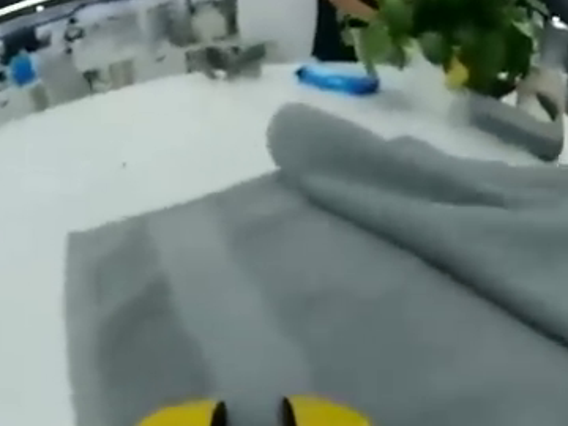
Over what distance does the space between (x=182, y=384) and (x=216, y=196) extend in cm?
16.2

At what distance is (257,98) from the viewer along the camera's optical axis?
57.3 cm

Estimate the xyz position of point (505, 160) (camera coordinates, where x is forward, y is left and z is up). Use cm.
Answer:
(38.7, -30.7, 8.3)

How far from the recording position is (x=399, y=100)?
25.03 inches

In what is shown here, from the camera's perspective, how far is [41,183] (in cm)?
29.9

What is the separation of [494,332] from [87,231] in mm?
278

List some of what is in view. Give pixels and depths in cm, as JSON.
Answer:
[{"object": "grey towel", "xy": [357, 316], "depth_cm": 15.8}]

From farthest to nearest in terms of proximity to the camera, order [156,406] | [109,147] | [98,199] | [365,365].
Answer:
1. [109,147]
2. [98,199]
3. [365,365]
4. [156,406]

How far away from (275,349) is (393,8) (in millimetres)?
538

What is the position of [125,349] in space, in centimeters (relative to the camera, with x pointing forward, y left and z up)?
(13.4, 7.3, -6.2)

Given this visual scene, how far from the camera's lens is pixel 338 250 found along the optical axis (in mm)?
206

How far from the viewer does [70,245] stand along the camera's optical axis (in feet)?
0.669

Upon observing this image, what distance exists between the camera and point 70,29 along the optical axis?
347.5 cm

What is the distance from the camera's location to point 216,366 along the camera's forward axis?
0.427 feet

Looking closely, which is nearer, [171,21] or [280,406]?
[280,406]

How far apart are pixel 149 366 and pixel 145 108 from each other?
0.536 meters

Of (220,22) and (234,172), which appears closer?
(234,172)

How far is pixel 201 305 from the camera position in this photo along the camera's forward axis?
0.527 ft
